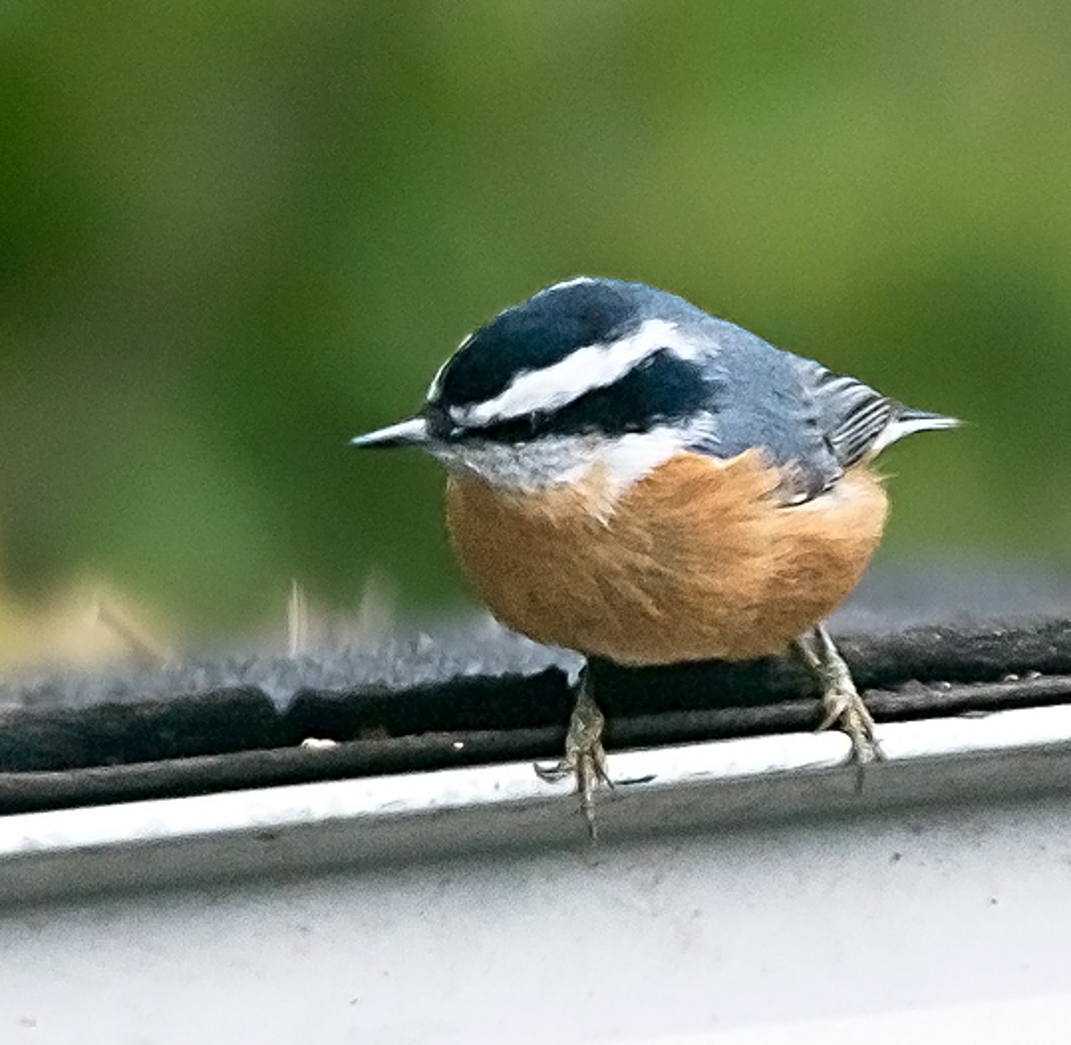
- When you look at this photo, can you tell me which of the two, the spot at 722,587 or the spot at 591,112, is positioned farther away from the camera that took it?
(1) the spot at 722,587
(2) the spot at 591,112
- (2) the spot at 591,112
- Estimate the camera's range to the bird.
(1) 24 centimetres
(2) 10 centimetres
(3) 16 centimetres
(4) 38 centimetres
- (4) 38 centimetres
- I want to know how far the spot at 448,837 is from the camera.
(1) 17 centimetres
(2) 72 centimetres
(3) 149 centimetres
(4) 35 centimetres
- (4) 35 centimetres
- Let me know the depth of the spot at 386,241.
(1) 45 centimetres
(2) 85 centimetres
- (1) 45 centimetres
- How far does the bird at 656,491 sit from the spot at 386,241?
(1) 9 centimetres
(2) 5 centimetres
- (1) 9 centimetres
